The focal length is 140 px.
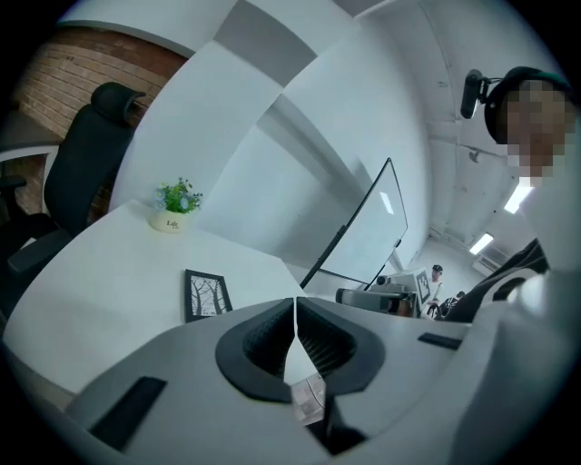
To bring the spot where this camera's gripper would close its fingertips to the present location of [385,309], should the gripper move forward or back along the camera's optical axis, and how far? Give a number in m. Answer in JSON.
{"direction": "forward", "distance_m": 0.046}

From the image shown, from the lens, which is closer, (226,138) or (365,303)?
(365,303)

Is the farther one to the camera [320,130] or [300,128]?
[300,128]

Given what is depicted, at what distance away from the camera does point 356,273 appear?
117.7 centimetres

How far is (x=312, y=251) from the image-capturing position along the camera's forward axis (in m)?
1.18

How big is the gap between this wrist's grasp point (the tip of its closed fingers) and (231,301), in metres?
0.30

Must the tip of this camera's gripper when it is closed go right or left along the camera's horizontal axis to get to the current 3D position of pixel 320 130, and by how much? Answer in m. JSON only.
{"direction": "right", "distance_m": 0.136}

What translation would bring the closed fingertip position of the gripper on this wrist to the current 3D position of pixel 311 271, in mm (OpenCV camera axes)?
(114, 197, 730)

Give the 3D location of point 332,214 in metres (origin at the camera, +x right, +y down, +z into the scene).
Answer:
(0.334, -0.139, 1.107)

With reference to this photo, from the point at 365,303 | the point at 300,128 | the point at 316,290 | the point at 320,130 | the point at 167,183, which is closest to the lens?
the point at 365,303

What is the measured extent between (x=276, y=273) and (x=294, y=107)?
0.81 meters

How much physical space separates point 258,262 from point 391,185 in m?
1.05

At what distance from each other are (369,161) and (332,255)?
744 millimetres

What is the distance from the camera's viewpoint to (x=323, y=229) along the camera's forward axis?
113.0cm

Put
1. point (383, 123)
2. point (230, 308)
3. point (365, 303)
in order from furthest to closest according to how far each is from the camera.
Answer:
point (383, 123) > point (230, 308) > point (365, 303)

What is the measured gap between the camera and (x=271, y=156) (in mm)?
718

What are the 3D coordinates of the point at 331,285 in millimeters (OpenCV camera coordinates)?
(485, 671, 1594)

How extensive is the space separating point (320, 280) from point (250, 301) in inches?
46.82

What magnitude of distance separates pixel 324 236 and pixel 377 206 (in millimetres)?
488

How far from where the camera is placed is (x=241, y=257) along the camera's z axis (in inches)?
22.38

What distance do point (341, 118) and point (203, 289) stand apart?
1.01 meters

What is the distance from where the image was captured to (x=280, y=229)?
94.3cm

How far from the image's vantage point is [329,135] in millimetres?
653

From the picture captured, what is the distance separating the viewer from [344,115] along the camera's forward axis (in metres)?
0.64

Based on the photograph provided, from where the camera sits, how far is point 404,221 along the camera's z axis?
1.28 m

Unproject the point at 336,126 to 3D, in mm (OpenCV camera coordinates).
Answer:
(248, -594, 647)
